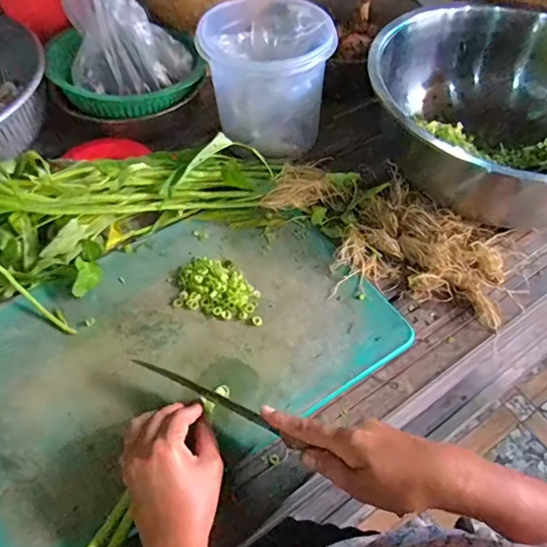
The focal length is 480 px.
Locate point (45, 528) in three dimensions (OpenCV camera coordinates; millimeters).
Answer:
(-191, 215, 416)

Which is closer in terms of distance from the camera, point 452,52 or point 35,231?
point 35,231

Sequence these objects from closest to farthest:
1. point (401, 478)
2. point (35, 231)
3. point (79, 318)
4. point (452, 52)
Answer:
1. point (401, 478)
2. point (79, 318)
3. point (35, 231)
4. point (452, 52)

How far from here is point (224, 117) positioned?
0.681m

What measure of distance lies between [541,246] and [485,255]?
0.088m

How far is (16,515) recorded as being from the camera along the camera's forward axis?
41.5 centimetres

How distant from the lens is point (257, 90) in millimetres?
633

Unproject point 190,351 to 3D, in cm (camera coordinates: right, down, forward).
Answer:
(-8.7, 8.3, 51.2)

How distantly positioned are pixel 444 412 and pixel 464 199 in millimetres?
737

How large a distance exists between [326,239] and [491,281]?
204 millimetres

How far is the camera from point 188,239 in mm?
599

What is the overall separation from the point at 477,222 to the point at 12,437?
1.859 feet

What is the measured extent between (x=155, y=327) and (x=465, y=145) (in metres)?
0.438

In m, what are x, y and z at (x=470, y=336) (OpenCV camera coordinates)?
(0.224, 0.071, 0.529)

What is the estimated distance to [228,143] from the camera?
0.620m

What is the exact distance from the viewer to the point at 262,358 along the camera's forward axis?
1.643 feet

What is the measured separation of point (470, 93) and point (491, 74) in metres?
0.038

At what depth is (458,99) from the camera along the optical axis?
0.713 meters

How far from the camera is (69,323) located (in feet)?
1.732

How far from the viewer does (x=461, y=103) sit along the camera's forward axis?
71.1cm

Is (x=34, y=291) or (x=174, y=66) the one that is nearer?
(x=34, y=291)

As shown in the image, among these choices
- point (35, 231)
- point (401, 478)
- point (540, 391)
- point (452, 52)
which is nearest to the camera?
point (401, 478)
